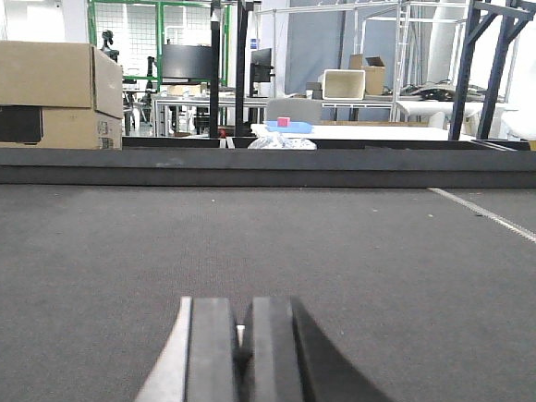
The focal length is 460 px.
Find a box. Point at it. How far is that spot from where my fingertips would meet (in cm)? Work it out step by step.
Where the fingertips would meet: at (242, 320), depth ≈ 12.0 cm
Box: at (28, 94), depth ≈ 98.4 cm
Forward = object depth - fingertip depth = 98.4 - 12.0 = 86.4 cm
Right of the fingertips ≈ -45.8 cm
Down from the fingertips ≈ -27.0 cm
Distance = sqrt(forward^2 + right^2 + down^2) = sqrt(86.4^2 + (-45.8)^2 + (-27.0)^2) = 101.4 cm
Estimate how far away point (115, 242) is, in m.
0.678
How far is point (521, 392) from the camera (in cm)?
36.8
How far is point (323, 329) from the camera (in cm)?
45.3
